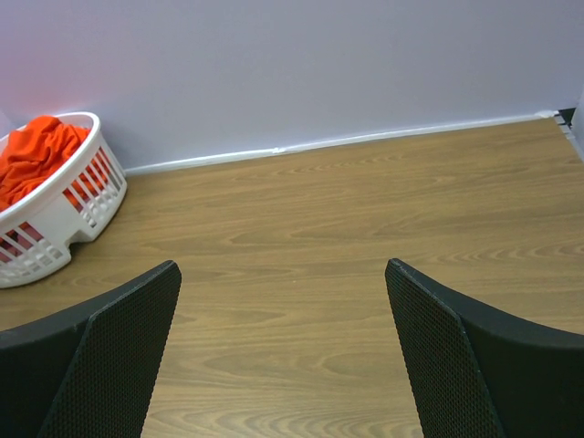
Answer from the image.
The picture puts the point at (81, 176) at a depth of sixty-seven centimetres.
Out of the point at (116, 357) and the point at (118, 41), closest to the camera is the point at (116, 357).
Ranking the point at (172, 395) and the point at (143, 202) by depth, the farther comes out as the point at (143, 202).
